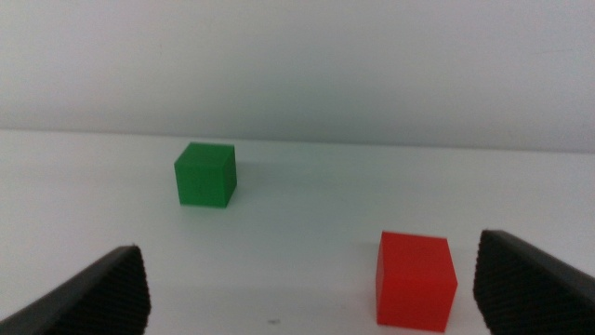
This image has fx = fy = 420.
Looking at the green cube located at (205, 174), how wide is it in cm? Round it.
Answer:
6cm
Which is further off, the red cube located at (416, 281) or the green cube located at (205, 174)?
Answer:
The green cube
